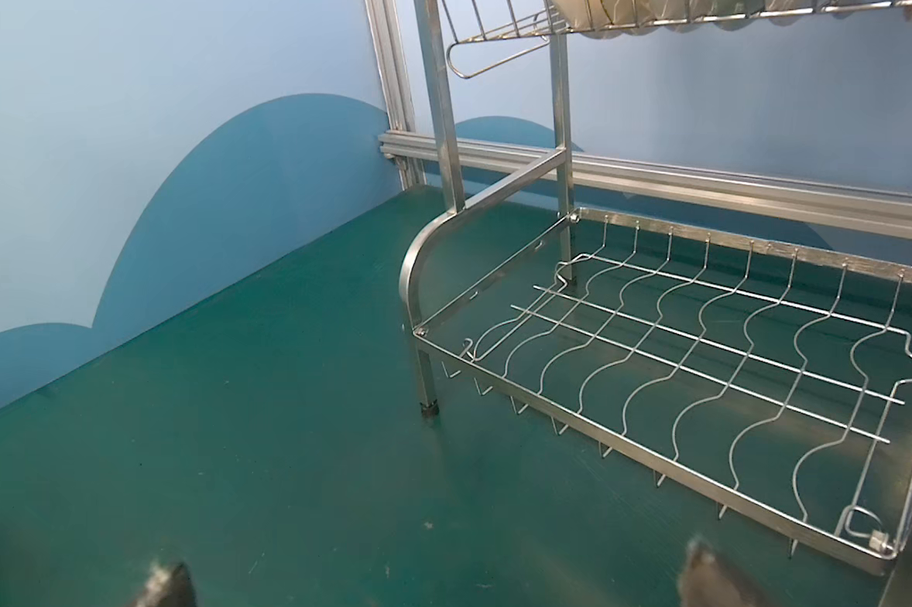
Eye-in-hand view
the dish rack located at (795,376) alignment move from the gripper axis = right: 12 inches; down: 6 inches
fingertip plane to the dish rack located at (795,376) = 12 inches
